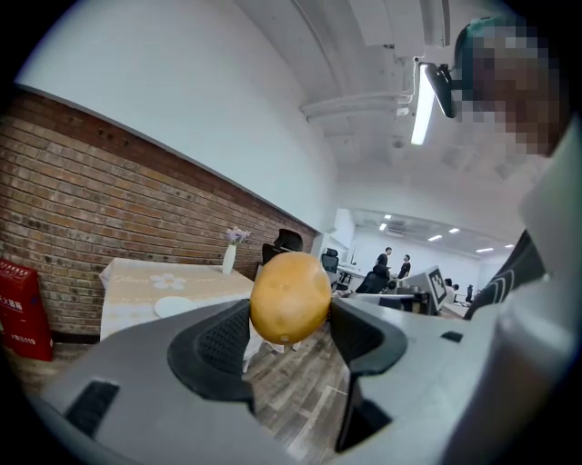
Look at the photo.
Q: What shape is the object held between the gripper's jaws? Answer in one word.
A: Round
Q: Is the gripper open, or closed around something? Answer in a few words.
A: Closed around an object
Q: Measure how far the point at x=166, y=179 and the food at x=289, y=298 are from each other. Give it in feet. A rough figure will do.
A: 4
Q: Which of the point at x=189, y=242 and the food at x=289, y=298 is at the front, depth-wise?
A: food at x=289, y=298
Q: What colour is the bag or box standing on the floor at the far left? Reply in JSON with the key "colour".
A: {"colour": "red"}
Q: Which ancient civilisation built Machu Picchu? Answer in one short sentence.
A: Machu Picchu was built by the Inca.
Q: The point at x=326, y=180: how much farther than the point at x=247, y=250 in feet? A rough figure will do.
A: 4
